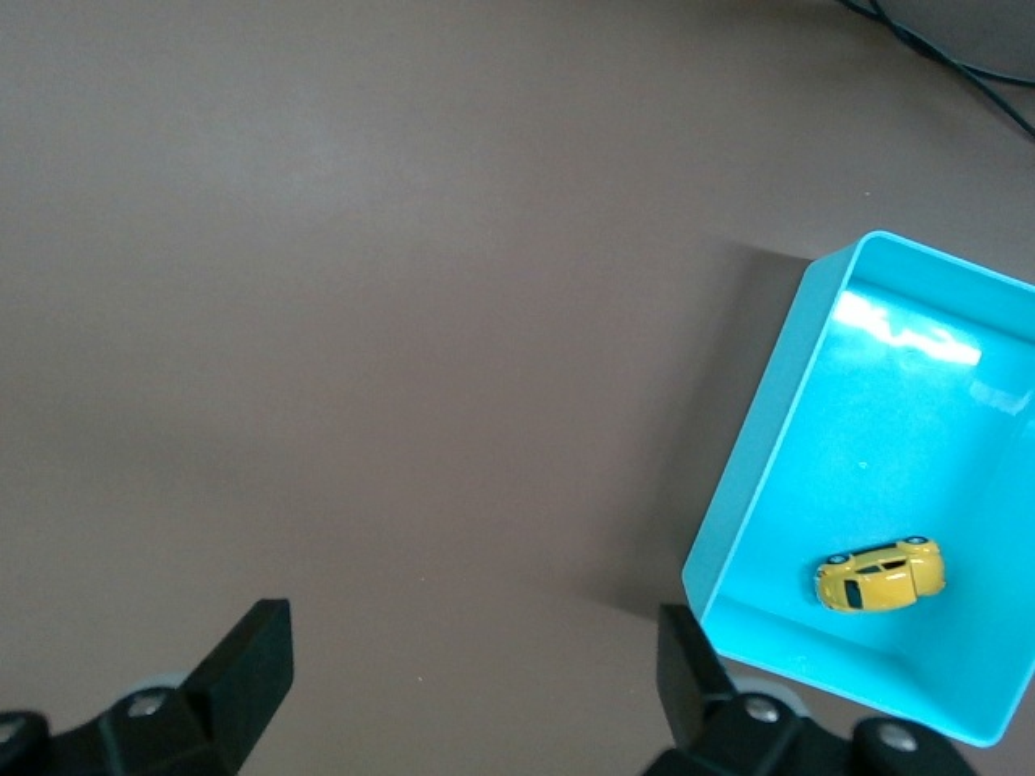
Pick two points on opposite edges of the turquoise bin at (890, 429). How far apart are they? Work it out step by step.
Real size ≈ 31.4 cm
Edges: (832, 692), (984, 269)
Size in pixels = √((984 − 832)² + (692 − 269)²) = 449 px
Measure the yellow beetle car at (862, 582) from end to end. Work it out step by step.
Real size ≈ 10.3 cm
Edges: (817, 593), (943, 563)
Size in pixels = √((943 − 817)² + (593 − 563)²) = 130 px
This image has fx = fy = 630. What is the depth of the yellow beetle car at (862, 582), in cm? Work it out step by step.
Depth = focal length × real size / size in pixels = 630 × 10.3 / 130 = 49.9 cm
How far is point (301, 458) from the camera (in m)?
0.556
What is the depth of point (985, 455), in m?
0.532
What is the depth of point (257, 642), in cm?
13.0
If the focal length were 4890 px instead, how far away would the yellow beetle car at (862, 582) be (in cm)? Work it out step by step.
Depth = focal length × real size / size in pixels = 4890 × 10.3 / 130 = 387.4 cm
